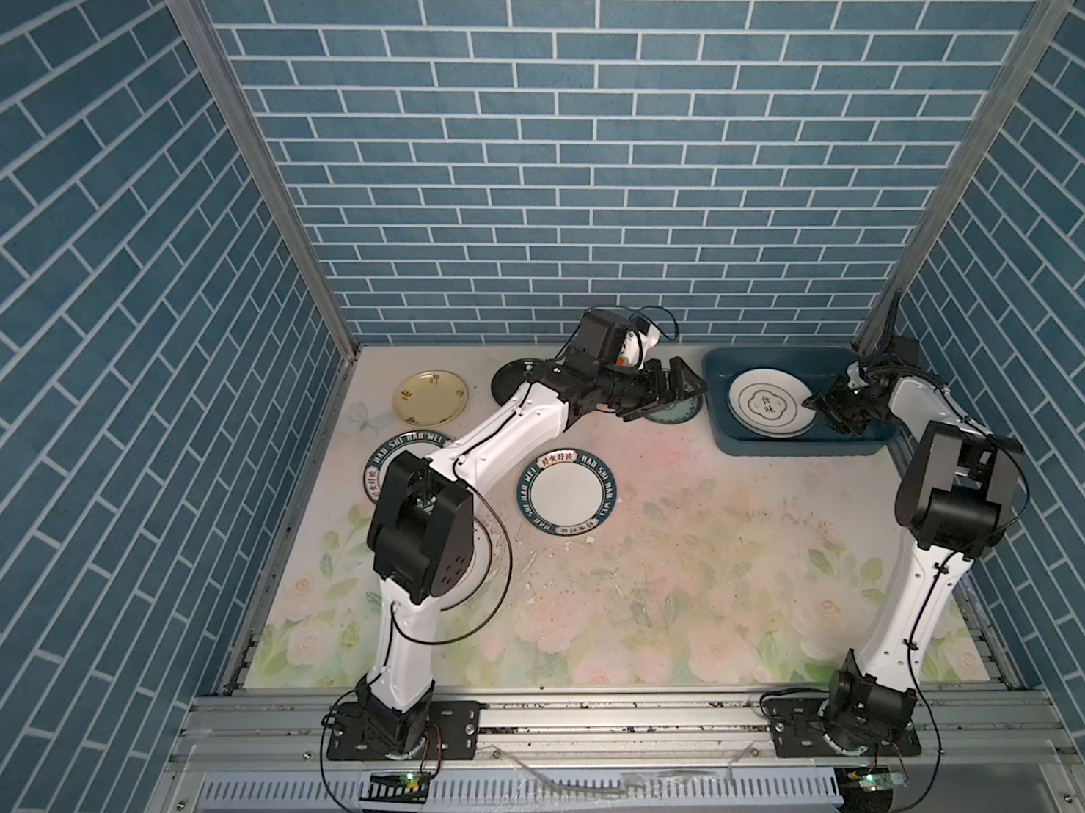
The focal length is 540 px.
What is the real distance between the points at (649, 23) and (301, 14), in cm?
50.5
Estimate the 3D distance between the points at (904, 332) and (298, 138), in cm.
122.5
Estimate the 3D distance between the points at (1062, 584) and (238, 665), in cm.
122.8
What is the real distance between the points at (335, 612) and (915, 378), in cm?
94.2
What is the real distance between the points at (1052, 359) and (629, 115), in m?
0.73
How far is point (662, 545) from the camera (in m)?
0.94
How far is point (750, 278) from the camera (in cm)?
114.6
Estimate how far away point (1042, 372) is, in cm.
78.6
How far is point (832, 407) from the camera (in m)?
0.95
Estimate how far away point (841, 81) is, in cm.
85.1
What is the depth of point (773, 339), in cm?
129.2
